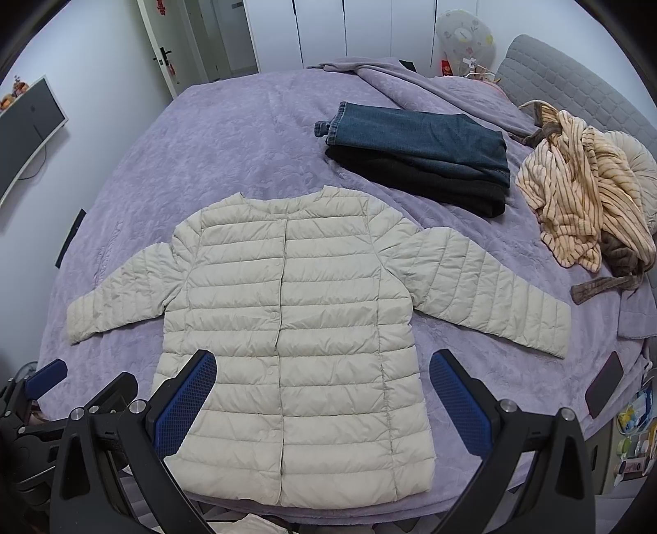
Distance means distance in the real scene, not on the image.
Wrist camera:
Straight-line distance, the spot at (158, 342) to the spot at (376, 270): 0.39 m.
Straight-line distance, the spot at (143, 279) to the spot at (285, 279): 0.29 m.
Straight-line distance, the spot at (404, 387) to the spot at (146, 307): 0.44 m.
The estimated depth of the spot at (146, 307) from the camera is 0.38 m.
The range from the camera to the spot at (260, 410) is 0.29 m.
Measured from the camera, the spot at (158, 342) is 0.36 m away.
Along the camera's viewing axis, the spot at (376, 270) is 0.38 m out.
